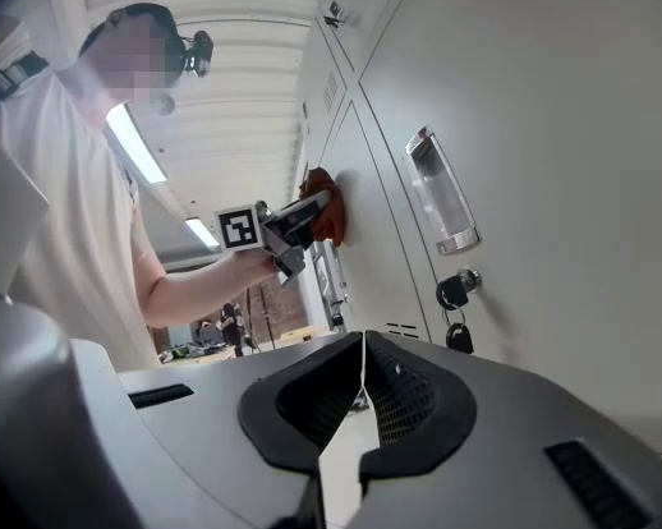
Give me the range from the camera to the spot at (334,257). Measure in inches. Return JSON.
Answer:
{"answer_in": 16.6}
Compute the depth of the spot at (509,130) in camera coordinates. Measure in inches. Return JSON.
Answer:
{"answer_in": 2.6}
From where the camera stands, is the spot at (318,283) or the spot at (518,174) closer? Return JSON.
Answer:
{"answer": "spot at (518,174)"}
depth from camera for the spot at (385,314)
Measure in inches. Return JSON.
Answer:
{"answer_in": 10.1}
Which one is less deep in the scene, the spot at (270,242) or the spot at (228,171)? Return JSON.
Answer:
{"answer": "spot at (270,242)"}
